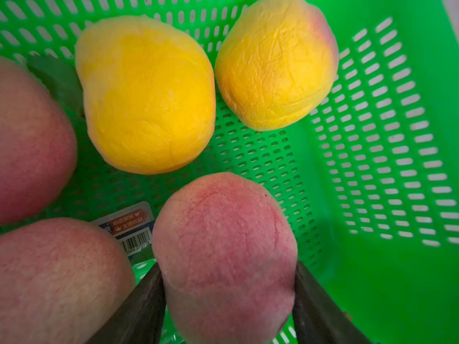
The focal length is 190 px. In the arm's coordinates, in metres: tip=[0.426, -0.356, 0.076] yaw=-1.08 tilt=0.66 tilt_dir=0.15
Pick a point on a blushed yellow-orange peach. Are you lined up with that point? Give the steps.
Blushed yellow-orange peach: at (277, 58)
Where the gripper would land, going straight down: (224, 274)
Offset right in the image ≈ 0.024 m
Offset up in the image ≈ 0.103 m
Image right, in the arm's axes = (cos(yaw), sin(yaw)) = (cos(-1.08), sin(-1.08)) = (0.471, -0.882)
Image up, in the arm's axes = (-sin(yaw), cos(yaw)) = (0.882, 0.471)
Move = offset right · image right + offset up · image up = 0.024 · (0.471, -0.882) + 0.103 · (0.882, 0.471) = (0.102, 0.027) m
Target = tip + move = (0.426, -0.356) + (0.102, 0.027) = (0.528, -0.329) m
Distance to move = √(0.102² + 0.027²) = 0.106 m
Lined up (within 0.02 m)? 0.106 ≥ 0.02, so no
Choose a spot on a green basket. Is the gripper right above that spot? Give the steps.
Green basket: at (379, 175)
Where the gripper would land, going straight down: (224, 274)
Offset right in the image ≈ 0.117 m
Offset up in the image ≈ 0.050 m
Image right, in the arm's axes = (cos(yaw), sin(yaw)) = (cos(-1.08), sin(-1.08)) = (0.471, -0.882)
Image up, in the arm's axes = (-sin(yaw), cos(yaw)) = (0.882, 0.471)
Move = offset right · image right + offset up · image up = 0.117 · (0.471, -0.882) + 0.050 · (0.882, 0.471) = (0.099, -0.080) m
Target = tip + move = (0.426, -0.356) + (0.099, -0.080) = (0.525, -0.436) m
Distance to move = √(0.099² + (-0.080)²) = 0.127 m
Lined up (within 0.02 m)? 0.127 ≥ 0.02, so no
